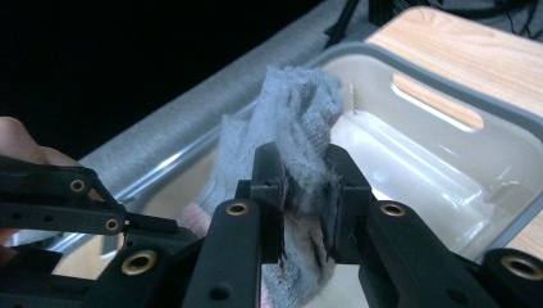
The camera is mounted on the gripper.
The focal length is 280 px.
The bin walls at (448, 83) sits 20 cm from the camera.
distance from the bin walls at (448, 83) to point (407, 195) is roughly 10 cm
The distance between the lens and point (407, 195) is 25 cm.
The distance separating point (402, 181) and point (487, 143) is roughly 7 cm.
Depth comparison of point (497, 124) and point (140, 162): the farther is point (140, 162).
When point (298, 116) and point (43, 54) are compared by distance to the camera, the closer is point (298, 116).
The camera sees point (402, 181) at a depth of 26 cm.
